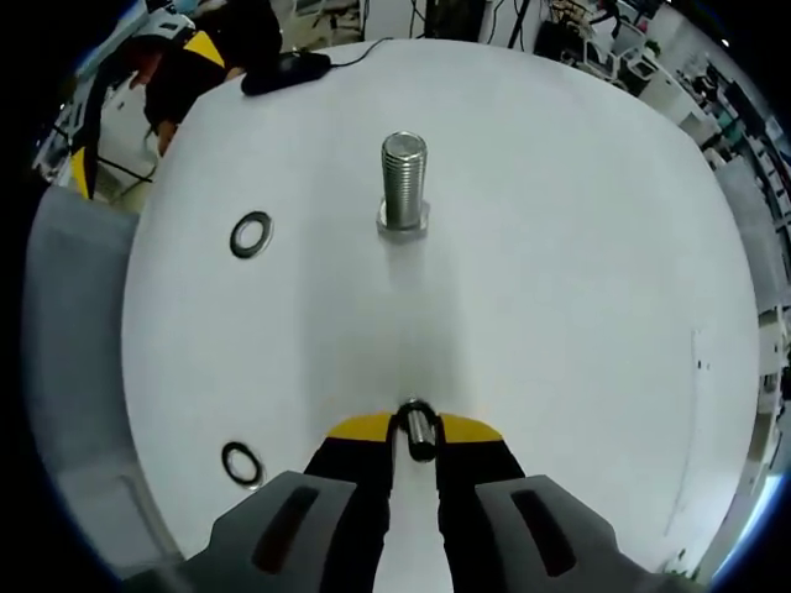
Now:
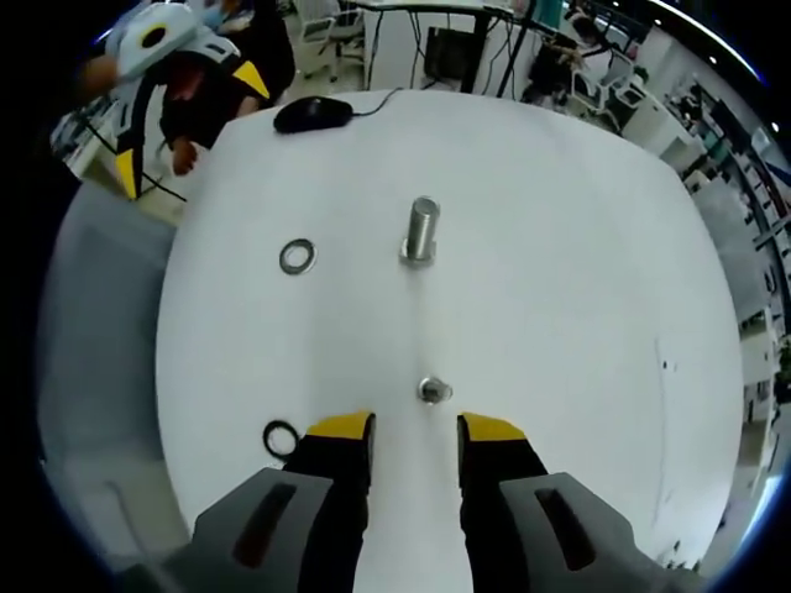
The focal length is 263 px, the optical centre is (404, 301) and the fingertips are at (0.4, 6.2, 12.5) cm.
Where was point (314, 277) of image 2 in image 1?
[273, 256]
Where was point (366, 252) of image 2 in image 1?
[336, 222]
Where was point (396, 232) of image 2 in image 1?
[375, 194]
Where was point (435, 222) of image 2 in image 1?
[422, 174]
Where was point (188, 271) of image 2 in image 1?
[152, 259]
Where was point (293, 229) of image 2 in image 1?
[255, 201]
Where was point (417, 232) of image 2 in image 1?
[396, 189]
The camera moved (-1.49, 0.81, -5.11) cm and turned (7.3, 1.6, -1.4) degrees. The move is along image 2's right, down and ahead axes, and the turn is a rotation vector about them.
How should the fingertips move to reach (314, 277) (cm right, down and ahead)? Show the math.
Match in image 1: (273, 256)
Lens distortion: too large to triangulate
Estimated depth ≈ 20.9 cm
Right of the camera ≈ -7.5 cm
Down from the camera ≈ -2.0 cm
Offset = (right, down, depth) − fingertips = (-7.5, -2.0, 20.9) − (0.4, 6.2, 12.5) = (-7.9, -8.2, 8.4) cm
Between the fingers? no
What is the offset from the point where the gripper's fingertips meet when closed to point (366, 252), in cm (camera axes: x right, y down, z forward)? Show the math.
Match in image 1: (336, 222)
Lens distortion: small
Without the rotation = (336, 222) rotated by (-7.3, -1.6, 1.4) degrees = (332, 255)
Disparity in x = 332 − 366 = -34 px
Pixels from centre = 332 − 404 = -72 px
Depth = (focal length × move right − pixels from centre × move ahead) / disparity = (263 × (-1.49) − (-72) × (-5.11)) / (-34) = (-391.87 − 367.92) / (-34) = -759.79 / (-34) = 22.3 cm
Right of the camera = (x − centre x) × depth / focal length = (366 − 404) × 22.3 / 263 = -3.2 cm
Down from the camera = (y − centre y) × depth / focal length = (252 − 301) × 22.3 / 263 = -4.2 cm
Offset = (right, down, depth) − fingertips = (-3.2, -4.2, 22.3) − (0.4, 6.2, 12.5) = (-3.6, -10.4, 9.8) cm
Between the fingers? no
